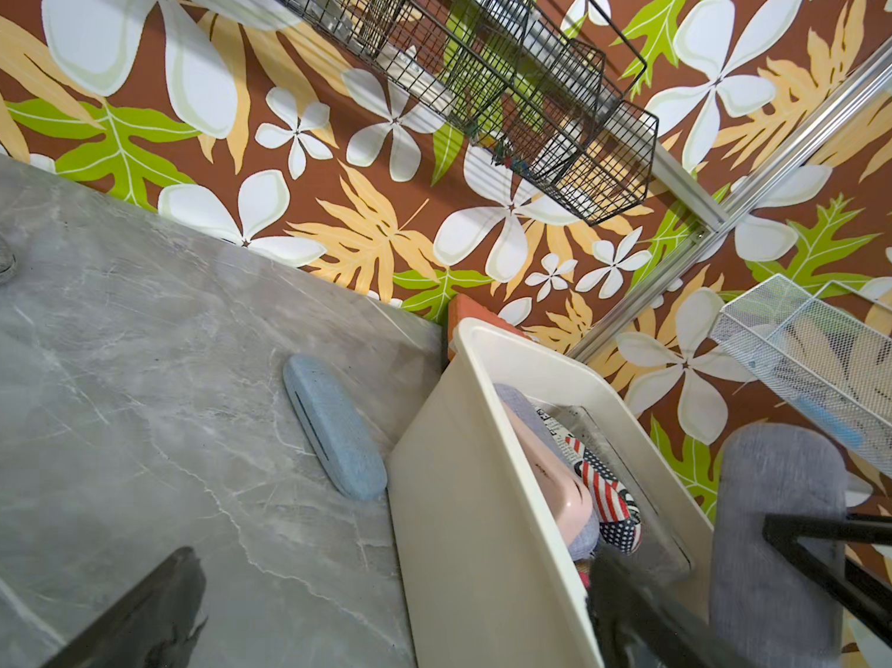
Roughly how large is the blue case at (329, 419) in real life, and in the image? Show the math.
Real span ≈ 15.6 cm
Edge pixels: (296, 354), (371, 499)
Span in the image = √((371 - 296)² + (499 - 354)²) = 163 px
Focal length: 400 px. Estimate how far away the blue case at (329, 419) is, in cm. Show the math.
Depth = focal length × real span / span in the image = 400 × 15.6 / 163 = 38.3 cm
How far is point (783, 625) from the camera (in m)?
0.23
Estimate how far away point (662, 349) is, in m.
0.77
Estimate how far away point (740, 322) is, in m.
0.54
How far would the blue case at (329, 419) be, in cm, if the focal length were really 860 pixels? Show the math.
Depth = focal length × real span / span in the image = 860 × 15.6 / 163 = 82.3 cm
